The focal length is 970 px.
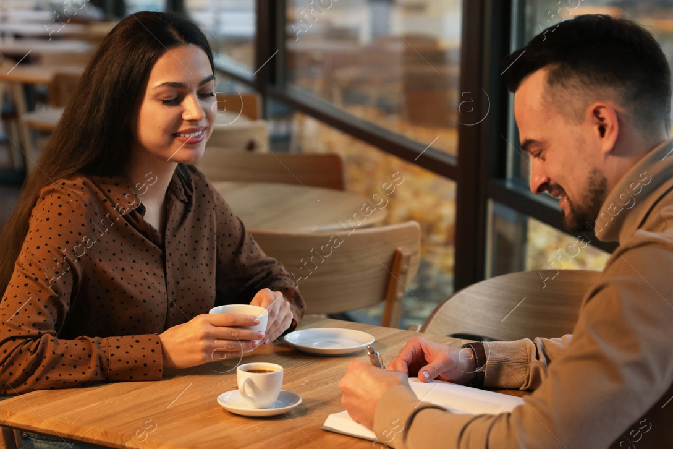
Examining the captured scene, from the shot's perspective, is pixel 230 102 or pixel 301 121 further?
pixel 301 121

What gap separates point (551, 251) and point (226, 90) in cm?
361

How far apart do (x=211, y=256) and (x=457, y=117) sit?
1.76 metres

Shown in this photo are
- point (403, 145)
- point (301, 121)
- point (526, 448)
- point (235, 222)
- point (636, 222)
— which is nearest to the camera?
point (526, 448)

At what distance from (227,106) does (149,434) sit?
3610 mm

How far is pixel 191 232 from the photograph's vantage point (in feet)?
6.24

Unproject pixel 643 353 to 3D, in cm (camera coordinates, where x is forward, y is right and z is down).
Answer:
(109, 35, 15)

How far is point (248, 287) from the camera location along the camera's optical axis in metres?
2.02

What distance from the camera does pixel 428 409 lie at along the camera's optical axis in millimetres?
1247

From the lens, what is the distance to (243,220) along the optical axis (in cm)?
291

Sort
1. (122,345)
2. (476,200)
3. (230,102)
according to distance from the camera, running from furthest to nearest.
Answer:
(230,102), (476,200), (122,345)

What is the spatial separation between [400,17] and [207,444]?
3291 mm

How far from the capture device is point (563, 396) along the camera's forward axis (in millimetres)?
1098

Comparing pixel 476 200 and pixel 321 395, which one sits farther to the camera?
pixel 476 200

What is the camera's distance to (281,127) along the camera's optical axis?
6.02m

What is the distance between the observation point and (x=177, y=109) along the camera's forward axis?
1.78 meters

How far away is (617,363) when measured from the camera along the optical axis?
1.09m

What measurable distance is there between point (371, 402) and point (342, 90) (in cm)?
377

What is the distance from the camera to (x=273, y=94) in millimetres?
5878

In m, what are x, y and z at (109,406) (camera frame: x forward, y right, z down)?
(1.43, -0.34, 0.27)

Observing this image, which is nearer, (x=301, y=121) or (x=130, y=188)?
(x=130, y=188)

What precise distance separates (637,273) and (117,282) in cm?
94

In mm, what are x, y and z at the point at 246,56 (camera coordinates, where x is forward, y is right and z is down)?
(6698, -625, -1162)
